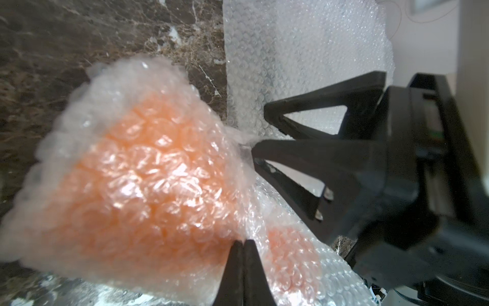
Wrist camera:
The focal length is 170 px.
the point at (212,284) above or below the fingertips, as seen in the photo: below
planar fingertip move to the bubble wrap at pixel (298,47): 7.8 centimeters right and 10.3 centimeters up
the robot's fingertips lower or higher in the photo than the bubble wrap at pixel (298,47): lower
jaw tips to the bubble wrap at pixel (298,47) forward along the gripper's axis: 21.2 centimeters
